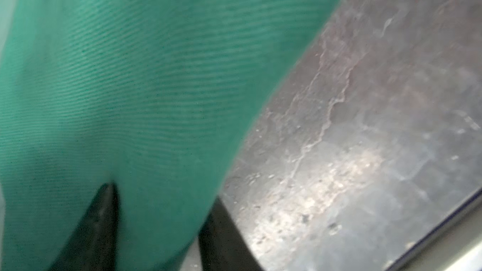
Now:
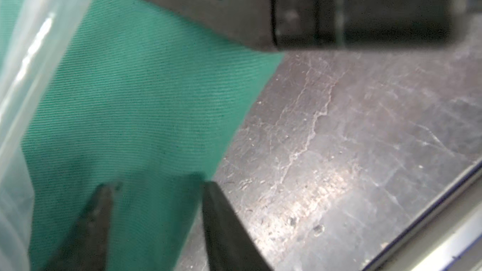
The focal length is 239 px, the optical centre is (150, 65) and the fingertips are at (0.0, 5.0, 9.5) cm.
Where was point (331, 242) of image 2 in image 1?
[349, 240]
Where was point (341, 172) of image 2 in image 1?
[360, 165]
